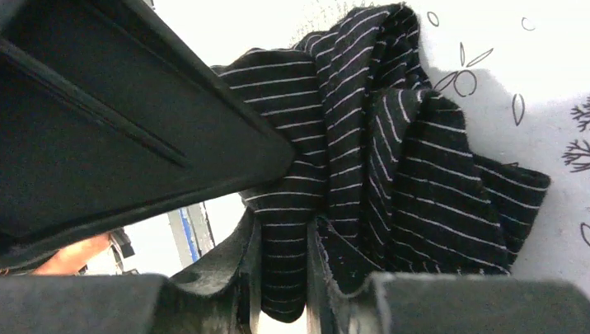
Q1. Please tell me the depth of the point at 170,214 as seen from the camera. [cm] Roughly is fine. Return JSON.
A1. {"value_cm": 39}

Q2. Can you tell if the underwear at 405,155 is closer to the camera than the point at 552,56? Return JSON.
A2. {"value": false}

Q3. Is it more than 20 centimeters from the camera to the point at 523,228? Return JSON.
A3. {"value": false}

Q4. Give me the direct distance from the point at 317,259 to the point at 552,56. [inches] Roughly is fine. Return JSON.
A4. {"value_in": 3}

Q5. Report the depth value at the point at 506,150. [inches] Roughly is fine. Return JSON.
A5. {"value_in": 4}

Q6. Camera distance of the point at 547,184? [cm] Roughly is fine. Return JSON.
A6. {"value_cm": 9}

